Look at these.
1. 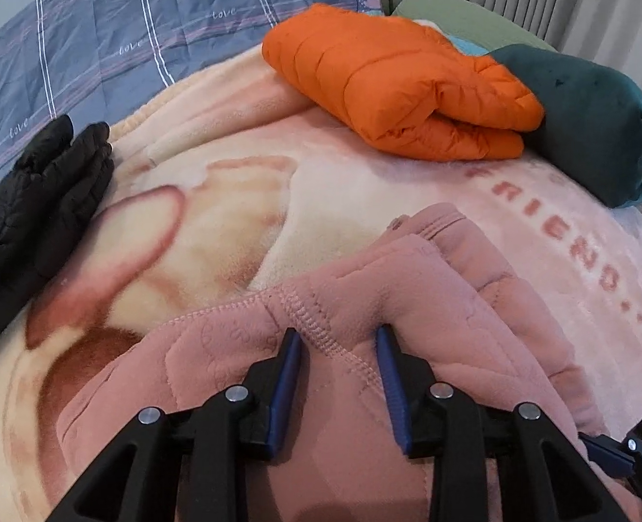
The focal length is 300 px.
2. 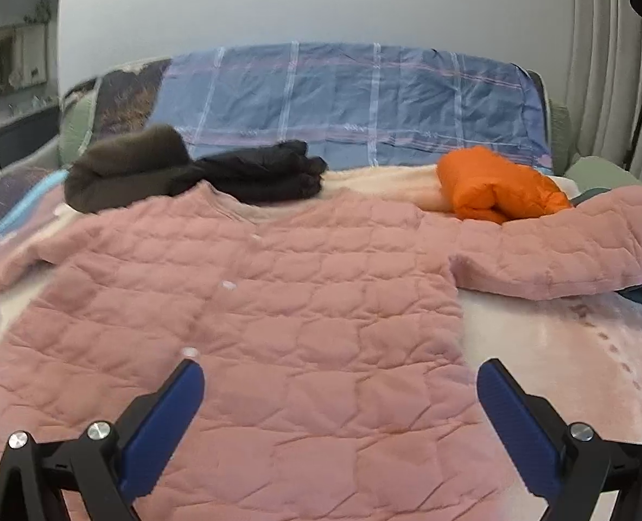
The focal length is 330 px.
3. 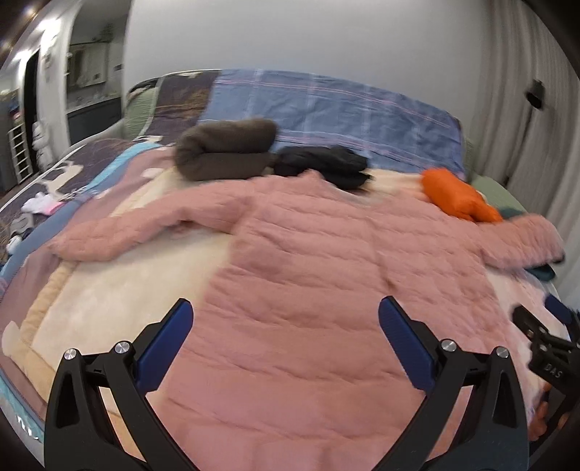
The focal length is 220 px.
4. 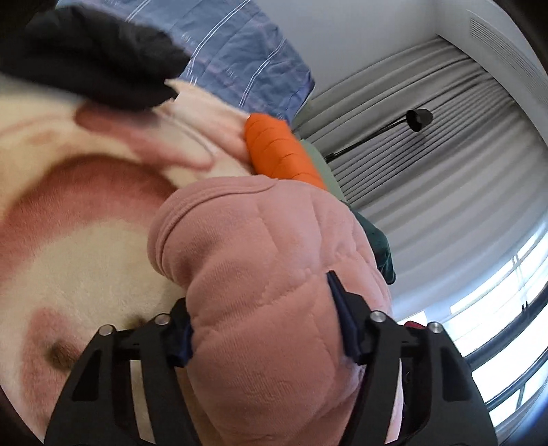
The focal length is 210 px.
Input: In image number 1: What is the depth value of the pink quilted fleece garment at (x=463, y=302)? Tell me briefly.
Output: Maybe 11.0 cm.
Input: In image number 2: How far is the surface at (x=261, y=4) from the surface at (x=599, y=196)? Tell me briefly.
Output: I get 138.7 cm.
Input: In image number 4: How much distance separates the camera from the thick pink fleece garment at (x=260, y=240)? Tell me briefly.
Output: 9.3 cm from the camera.
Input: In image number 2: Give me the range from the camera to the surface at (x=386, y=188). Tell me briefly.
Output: I'd say 70.2 cm.
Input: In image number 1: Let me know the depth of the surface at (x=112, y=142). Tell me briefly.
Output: Its depth is about 36.4 cm.
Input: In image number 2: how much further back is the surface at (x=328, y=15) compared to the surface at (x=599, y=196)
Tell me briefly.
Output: Just about 76.8 cm.
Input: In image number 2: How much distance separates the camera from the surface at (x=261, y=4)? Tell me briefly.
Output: 106.7 cm, roughly.
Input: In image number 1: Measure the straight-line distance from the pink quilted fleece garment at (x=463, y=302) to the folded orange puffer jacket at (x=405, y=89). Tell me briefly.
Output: About 15.6 cm, straight-line.
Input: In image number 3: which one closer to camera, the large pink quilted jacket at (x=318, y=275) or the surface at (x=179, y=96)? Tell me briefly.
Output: It looks like the large pink quilted jacket at (x=318, y=275) is nearer.
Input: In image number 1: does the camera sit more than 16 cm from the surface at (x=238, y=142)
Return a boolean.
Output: true
